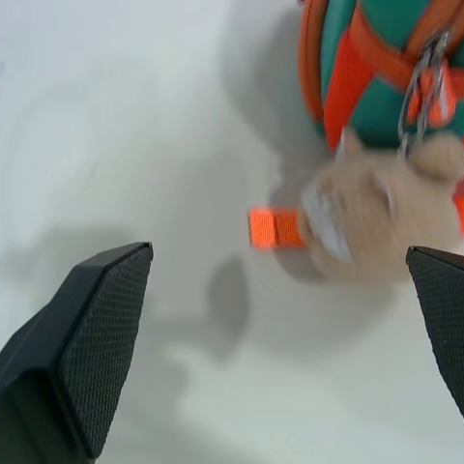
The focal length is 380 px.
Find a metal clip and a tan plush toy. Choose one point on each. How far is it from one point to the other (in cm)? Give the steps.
Metal clip: pixel (423, 92), depth ≈ 13.4 cm
Tan plush toy: pixel (380, 217), depth ≈ 13.8 cm
Offset in the image plane ≈ 4.6 cm
Depth offset = 13.8 - 13.4 = 0.4 cm
Distance = √(offset in the image plane² + depth offset²) = √(4.6² + 0.4²) = 4.6 cm
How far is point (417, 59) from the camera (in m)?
0.131
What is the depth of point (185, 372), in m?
0.191
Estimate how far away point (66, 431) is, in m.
0.064
